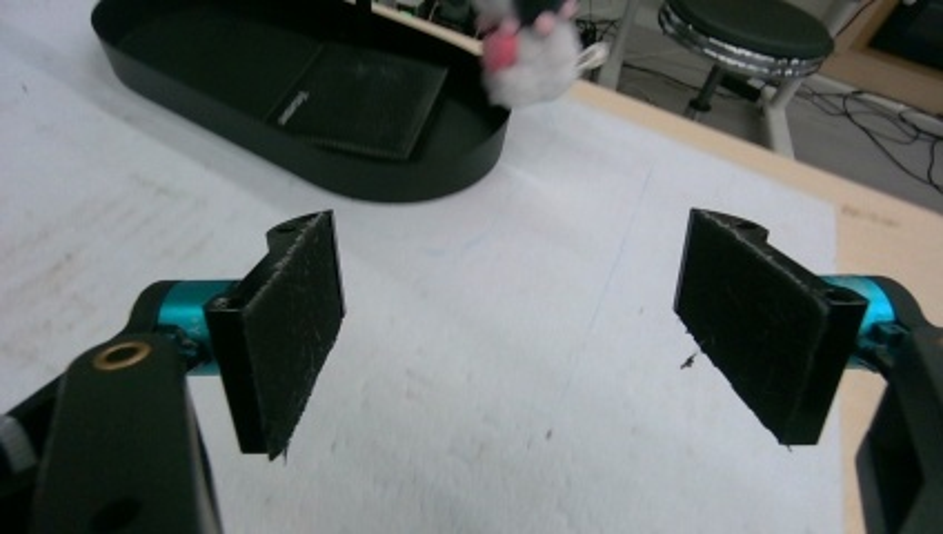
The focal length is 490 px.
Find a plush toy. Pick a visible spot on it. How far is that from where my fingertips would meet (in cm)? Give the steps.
Where the fingertips would meet: pixel (509, 294), depth: about 11.2 cm
Plush toy: pixel (532, 41), depth: about 26.9 cm
Forward = object depth - fingertip depth = 26.9 - 11.2 = 15.7 cm
Right of the fingertips: about 2.6 cm
Down from the fingertips: about -13.2 cm
Straight-line distance = sqrt(forward^2 + right^2 + down^2) = sqrt(15.7^2 + 2.6^2 + (-13.2)^2) = 20.7 cm
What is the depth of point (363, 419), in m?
0.194
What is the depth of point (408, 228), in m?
0.265
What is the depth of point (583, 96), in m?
0.419
